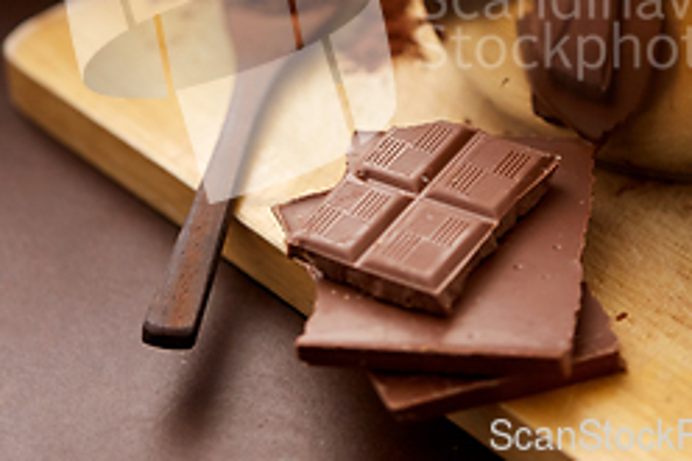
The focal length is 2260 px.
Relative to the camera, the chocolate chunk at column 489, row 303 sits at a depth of 21.0 inches.
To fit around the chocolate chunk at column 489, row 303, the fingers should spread 2.8 inches.
